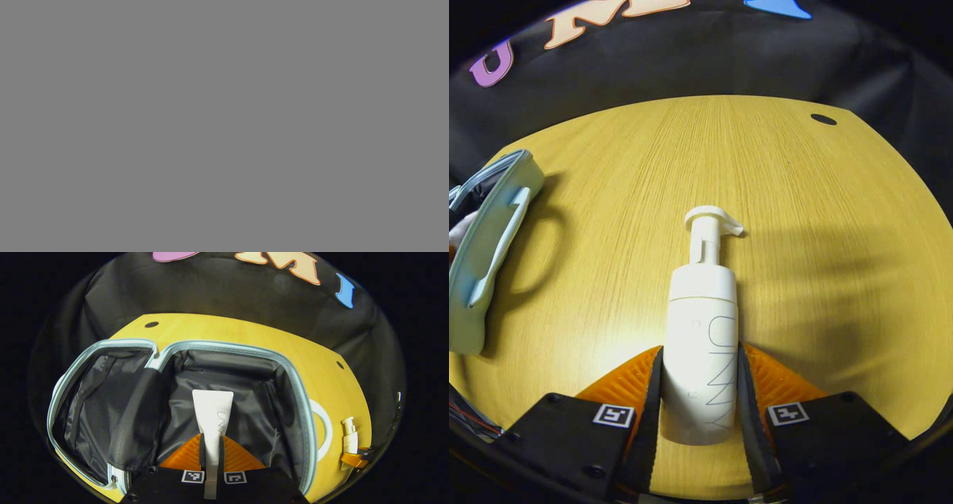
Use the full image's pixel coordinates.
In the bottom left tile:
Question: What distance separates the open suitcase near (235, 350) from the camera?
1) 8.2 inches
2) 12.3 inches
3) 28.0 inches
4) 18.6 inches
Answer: 1

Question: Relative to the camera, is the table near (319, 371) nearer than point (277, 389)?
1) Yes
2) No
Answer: 2

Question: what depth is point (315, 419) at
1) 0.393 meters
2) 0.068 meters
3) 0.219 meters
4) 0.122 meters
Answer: 3

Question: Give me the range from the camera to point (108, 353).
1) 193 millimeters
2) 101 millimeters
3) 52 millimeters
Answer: 1

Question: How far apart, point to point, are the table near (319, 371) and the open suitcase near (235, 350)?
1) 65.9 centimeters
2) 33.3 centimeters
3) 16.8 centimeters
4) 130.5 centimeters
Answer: 2

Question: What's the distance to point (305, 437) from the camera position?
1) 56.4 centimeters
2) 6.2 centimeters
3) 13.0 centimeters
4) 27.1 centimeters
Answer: 3

